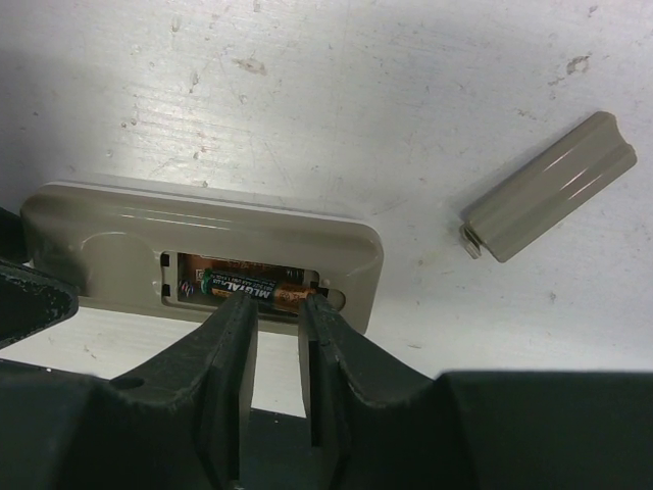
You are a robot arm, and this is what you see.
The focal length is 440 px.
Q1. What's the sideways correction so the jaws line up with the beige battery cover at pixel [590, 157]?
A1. 10.4 centimetres to the right.

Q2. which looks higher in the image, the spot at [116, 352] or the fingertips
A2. The fingertips.

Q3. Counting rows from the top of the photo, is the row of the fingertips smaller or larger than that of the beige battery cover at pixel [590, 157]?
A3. Larger.

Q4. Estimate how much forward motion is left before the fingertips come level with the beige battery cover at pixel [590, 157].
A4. 3.3 centimetres.

